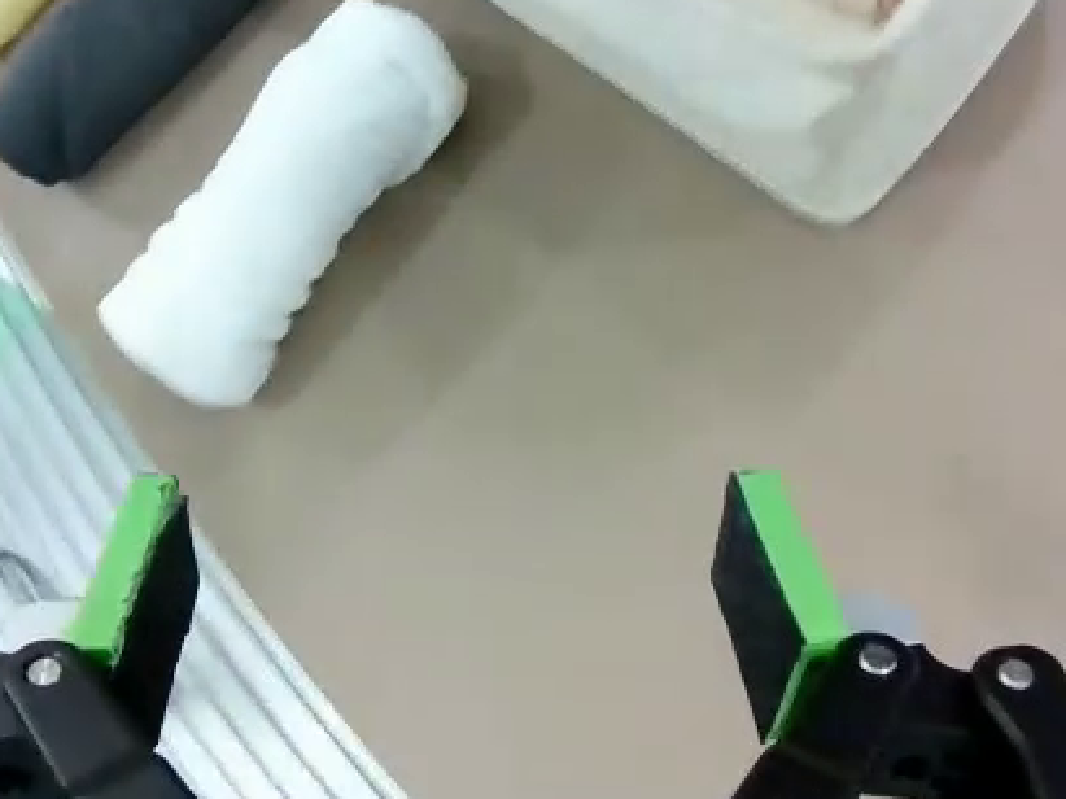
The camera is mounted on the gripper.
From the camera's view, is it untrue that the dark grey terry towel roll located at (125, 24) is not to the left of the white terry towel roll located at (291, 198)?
Yes

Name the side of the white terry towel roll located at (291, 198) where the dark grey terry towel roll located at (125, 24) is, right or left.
Left

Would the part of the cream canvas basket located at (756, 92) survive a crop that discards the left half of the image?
Yes

